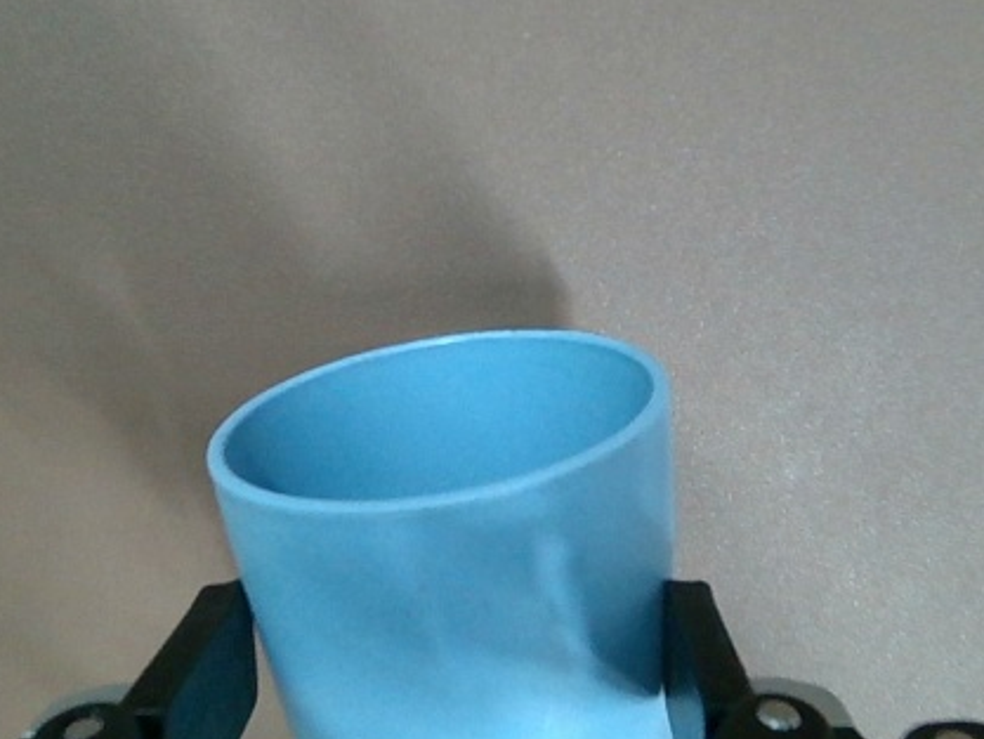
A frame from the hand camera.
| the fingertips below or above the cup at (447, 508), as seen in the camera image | below |
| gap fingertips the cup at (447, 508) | 4.9 centimeters |
